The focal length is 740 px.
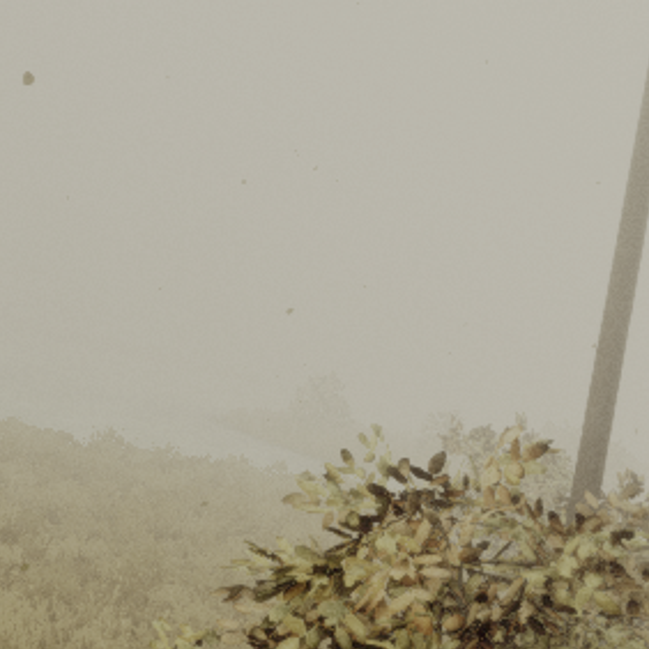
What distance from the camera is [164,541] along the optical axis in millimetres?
10209

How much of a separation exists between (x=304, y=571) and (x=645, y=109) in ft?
20.5

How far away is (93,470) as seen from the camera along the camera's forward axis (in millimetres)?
13824

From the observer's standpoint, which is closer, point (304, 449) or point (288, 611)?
point (288, 611)

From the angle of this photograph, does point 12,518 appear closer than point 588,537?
No

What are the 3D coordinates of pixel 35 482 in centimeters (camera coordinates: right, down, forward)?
(-460, 264, 1214)

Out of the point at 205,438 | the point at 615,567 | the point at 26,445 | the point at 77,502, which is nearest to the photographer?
the point at 615,567

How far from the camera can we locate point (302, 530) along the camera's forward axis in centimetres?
1173

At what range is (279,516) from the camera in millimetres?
12459

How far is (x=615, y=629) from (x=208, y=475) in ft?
38.2

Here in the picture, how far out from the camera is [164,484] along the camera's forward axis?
1356 centimetres

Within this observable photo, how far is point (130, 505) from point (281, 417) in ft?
73.4

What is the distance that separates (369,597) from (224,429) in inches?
1030

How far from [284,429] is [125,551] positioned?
19.0 meters

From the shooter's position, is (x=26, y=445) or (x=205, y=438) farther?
(x=205, y=438)

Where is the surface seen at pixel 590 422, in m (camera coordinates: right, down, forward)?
(2.51, 0.94, 6.67)

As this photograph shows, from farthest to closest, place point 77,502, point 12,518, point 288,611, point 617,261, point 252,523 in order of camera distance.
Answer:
point 252,523
point 77,502
point 12,518
point 617,261
point 288,611

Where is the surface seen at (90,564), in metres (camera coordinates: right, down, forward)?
(-2.64, 2.78, 8.32)

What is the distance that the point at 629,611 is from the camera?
3.30 m

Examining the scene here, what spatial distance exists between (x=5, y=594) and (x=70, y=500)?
4.57 m
